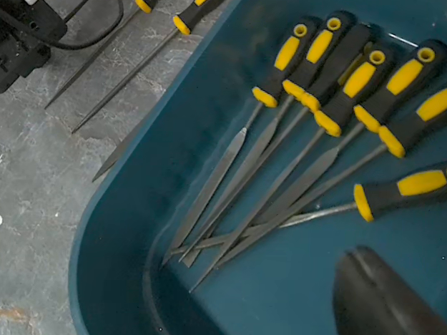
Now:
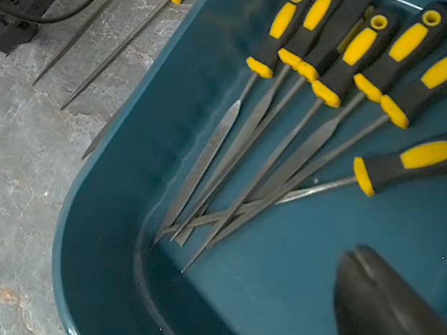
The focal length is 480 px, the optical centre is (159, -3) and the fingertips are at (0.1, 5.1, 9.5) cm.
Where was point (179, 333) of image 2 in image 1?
out of view
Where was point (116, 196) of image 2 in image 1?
[127, 218]
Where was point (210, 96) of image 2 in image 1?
[217, 124]
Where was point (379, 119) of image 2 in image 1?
[377, 148]
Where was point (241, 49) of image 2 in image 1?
[247, 79]
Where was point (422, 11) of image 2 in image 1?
[417, 47]
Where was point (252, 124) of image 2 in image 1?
[257, 150]
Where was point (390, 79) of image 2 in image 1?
[388, 110]
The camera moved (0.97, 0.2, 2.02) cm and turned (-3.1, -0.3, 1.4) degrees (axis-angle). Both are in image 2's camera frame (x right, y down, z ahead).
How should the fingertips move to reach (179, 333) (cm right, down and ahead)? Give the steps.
Match in image 1: out of view, so can't triangulate
Depth by eye ≈ 25.1 cm
Right of the camera ≈ 1.0 cm
Down from the camera ≈ 16.4 cm
From the fingertips = (right, down, depth) − fingertips = (1.0, 16.4, 25.1) − (0.1, 5.1, 9.5) = (0.9, 11.3, 15.6) cm
Between the fingers? no
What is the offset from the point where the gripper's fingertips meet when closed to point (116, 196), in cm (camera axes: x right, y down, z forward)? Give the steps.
Match in image 1: (127, 218)
Lens distortion: small
Without the rotation = (127, 218) rotated by (3.1, 0.3, -1.4) degrees = (135, 188)
Parallax in x = 135 − 116 = 19 px
Pixels from centre = 135 − 159 = -24 px
Depth = (focal length × move right − pixels from centre × move ahead) ÷ parallax = (480 × 0.97 − (-24) × 2.02) ÷ 19 = (465.6 − (-48.48)) ÷ 19 = 514.08 ÷ 19 = 27.1 cm
Right of the camera ≈ -2.4 cm
Down from the camera ≈ 10.5 cm
From the fingertips = (right, down, depth) − fingertips = (-2.4, 10.5, 27.1) − (0.1, 5.1, 9.5) = (-2.5, 5.4, 17.6) cm
Between the fingers? no
